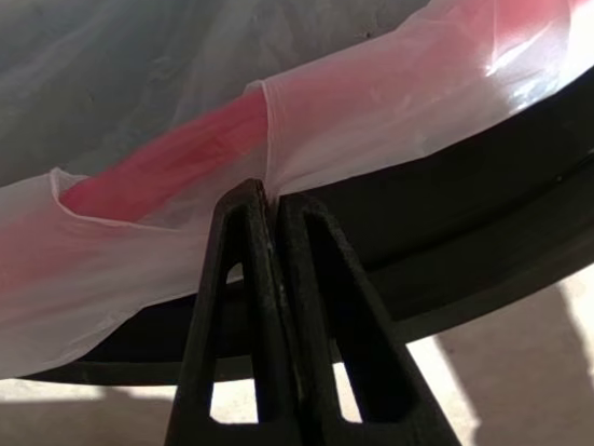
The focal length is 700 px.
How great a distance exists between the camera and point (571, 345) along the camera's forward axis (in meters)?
0.538

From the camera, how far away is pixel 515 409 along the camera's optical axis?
572 mm

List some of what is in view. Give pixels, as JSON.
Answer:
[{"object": "bin", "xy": [560, 169]}]

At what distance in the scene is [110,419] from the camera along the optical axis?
0.521 m

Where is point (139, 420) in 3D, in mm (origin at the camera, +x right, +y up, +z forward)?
(-123, -153, 525)

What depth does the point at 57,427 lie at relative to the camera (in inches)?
20.40

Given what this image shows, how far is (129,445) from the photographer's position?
0.539 metres

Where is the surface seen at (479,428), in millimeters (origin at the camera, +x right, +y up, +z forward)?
(145, -167, 582)

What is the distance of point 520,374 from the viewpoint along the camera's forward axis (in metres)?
0.549

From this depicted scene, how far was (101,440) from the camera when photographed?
0.532 meters

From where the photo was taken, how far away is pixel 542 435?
596 mm
